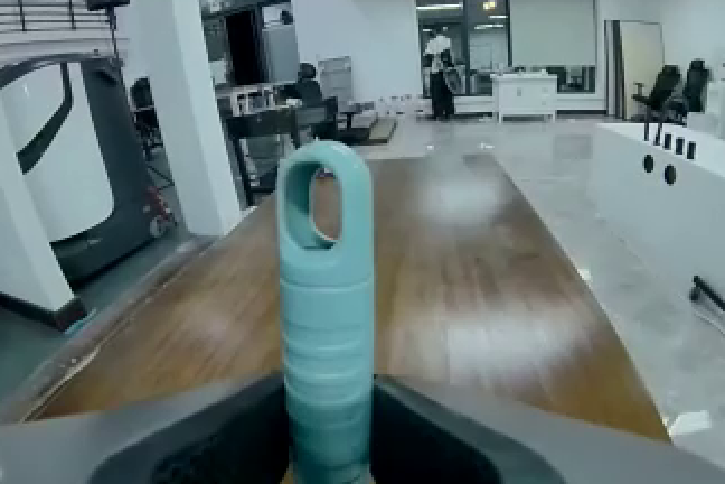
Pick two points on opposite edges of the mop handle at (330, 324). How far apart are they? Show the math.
Physical size ≈ 2.5 cm
Edges: (283, 324), (372, 324)
Size in pixels = 372 - 283 = 89 px
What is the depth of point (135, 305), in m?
1.226
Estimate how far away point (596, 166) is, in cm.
211.5
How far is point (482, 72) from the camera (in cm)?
501.4
